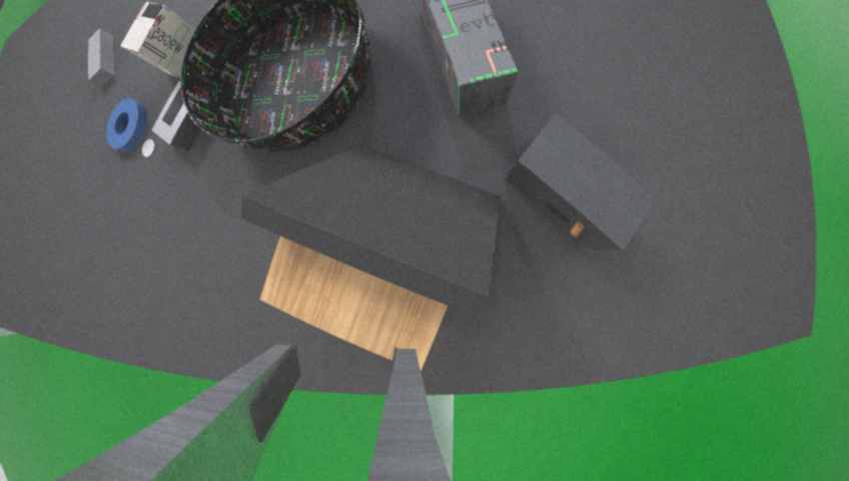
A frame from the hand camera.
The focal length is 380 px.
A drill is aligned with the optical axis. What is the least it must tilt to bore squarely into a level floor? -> Approx. 4°.
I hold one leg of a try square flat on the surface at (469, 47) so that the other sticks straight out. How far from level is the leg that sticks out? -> Approx. 90°.
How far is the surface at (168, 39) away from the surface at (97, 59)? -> Approx. 0.205 meters.
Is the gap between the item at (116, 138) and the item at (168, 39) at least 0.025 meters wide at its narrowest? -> Yes.
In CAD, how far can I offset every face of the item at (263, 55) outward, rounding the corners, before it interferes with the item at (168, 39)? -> Approx. 0.060 meters.
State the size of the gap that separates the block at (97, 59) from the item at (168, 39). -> Approx. 0.135 meters.
